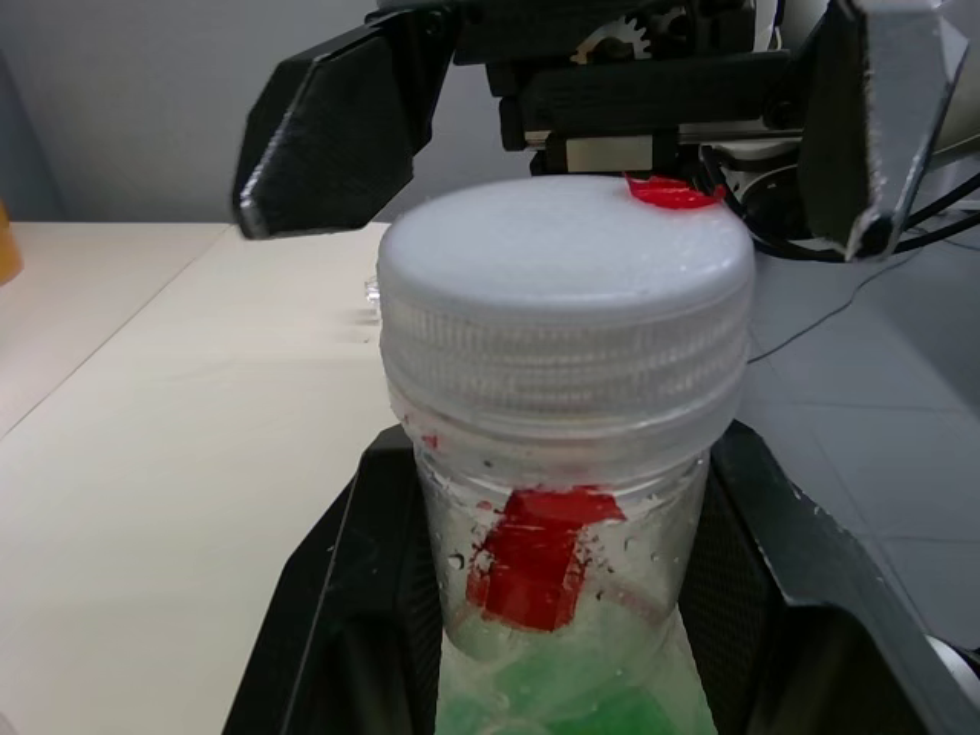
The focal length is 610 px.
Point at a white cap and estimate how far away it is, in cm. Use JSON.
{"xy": [518, 337], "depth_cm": 5.2}
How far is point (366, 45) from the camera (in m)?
0.089
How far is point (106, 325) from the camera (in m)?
0.455
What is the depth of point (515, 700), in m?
0.074
